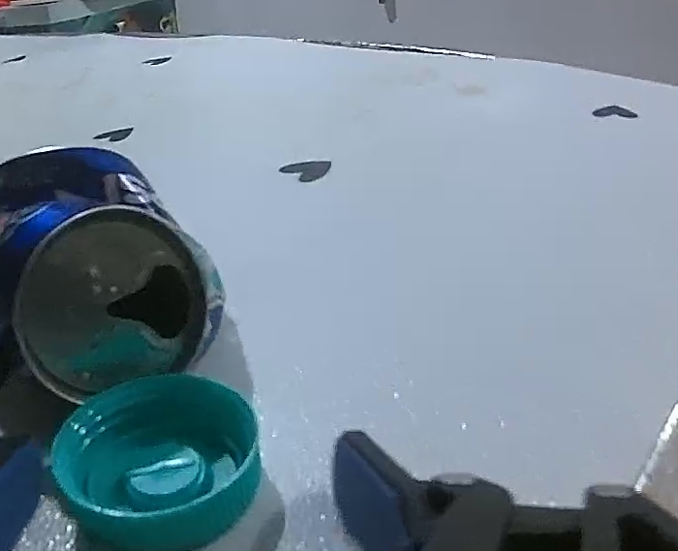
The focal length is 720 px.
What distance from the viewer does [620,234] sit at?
0.27 metres

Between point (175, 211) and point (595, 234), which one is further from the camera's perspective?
point (175, 211)

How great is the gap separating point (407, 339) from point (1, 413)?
4.91 inches

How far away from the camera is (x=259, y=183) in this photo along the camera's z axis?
341mm

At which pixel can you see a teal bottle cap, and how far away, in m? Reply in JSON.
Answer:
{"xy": [158, 468], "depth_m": 0.161}

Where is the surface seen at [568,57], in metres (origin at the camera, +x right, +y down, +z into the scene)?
(0.350, -0.315, 1.001)

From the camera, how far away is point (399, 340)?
22.0 cm

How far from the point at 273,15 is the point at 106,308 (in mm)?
1243

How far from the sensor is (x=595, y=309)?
8.85 inches

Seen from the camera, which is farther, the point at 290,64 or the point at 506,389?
the point at 290,64

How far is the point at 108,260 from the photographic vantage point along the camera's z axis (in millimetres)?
182

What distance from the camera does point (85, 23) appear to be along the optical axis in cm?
130.3

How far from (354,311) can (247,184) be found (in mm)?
129

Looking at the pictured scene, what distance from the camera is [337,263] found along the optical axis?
0.27 m

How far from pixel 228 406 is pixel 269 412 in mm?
31

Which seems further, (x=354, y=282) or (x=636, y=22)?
(x=636, y=22)

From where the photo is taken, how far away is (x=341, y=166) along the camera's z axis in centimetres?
35.4

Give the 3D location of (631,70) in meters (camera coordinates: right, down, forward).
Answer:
(0.429, -0.285, 0.947)
